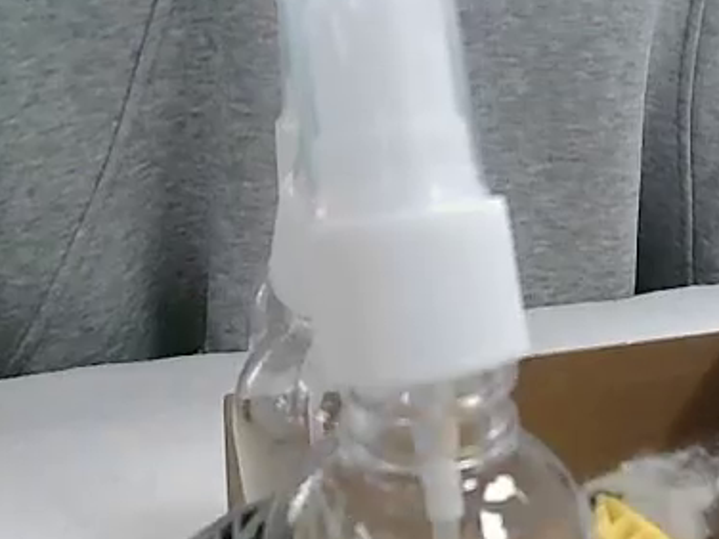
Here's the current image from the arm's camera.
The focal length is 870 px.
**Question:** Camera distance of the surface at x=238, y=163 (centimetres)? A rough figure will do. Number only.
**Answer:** 34

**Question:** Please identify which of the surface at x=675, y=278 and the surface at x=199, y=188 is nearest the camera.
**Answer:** surface at x=199, y=188

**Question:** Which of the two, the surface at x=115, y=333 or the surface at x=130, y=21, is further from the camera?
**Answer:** surface at x=115, y=333

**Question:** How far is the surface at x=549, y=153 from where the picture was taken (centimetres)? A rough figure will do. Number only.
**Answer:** 38

